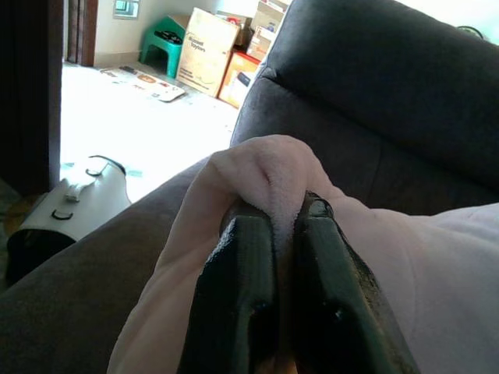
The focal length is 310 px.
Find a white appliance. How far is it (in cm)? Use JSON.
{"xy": [71, 205], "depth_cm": 82.4}
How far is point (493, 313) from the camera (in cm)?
10.1
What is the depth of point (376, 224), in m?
0.114
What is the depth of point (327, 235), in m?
0.069
